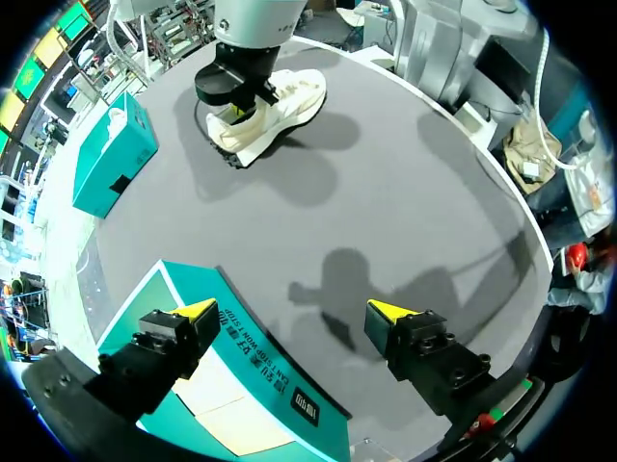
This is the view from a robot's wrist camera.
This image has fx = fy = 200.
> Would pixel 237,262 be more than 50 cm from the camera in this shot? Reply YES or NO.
NO
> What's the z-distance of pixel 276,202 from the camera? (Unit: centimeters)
roughly 34.9 cm
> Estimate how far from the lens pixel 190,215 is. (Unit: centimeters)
roughly 36.6 cm
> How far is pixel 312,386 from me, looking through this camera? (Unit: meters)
roughly 0.266 m
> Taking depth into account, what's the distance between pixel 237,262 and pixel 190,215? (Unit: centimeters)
roughly 14.7 cm
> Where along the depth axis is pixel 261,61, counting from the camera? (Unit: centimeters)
roughly 19.8 cm
